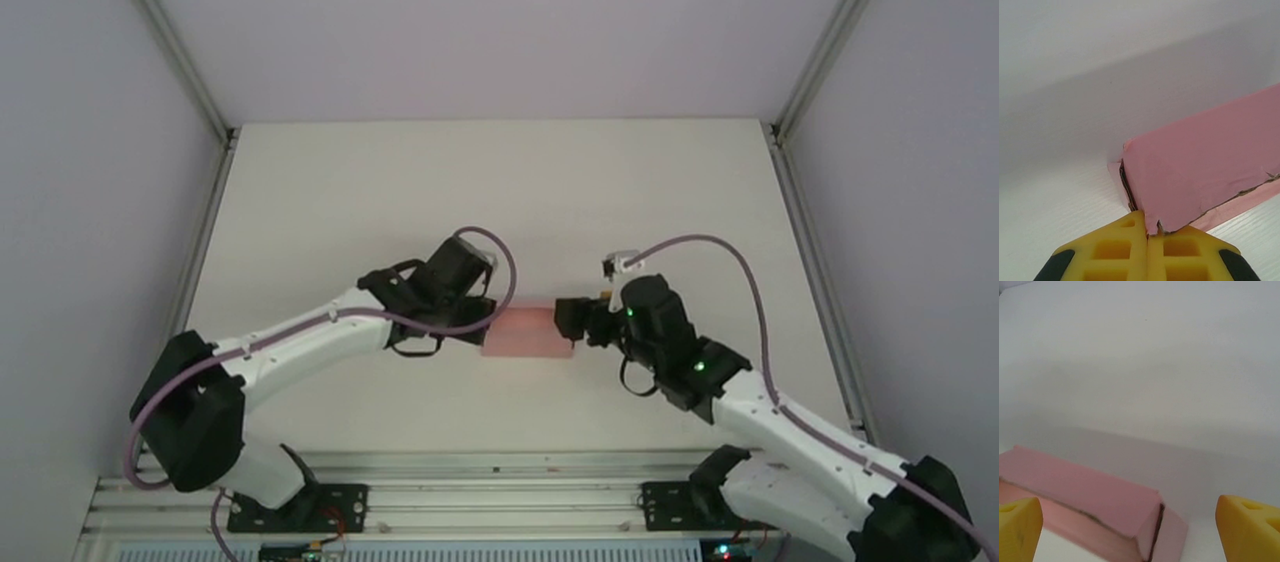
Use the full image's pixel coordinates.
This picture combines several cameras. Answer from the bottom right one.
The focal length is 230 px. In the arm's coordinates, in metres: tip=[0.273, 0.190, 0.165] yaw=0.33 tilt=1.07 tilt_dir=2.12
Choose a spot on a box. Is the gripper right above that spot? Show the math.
Box: at (1073, 488)
Where the gripper would land: (1163, 526)
Offset right in the image ≈ -0.053 m
Offset up in the image ≈ 0.024 m
Image right, in the arm's axes = (cos(yaw), sin(yaw)) = (cos(0.33), sin(0.33)) = (0.946, 0.324)
Image up, in the arm's axes = (-sin(yaw), cos(yaw)) = (-0.324, 0.946)
Move = offset right × image right + offset up × image up = -0.053 × (0.946, 0.324) + 0.024 × (-0.324, 0.946) = (-0.058, 0.006) m
Goal = tip + move = (0.273, 0.190) + (-0.058, 0.006) = (0.215, 0.196) m
Length of the move = √((-0.058)² + 0.006²) = 0.058 m
Lined up (within 0.02 m)? 0.058 ≥ 0.02, so no
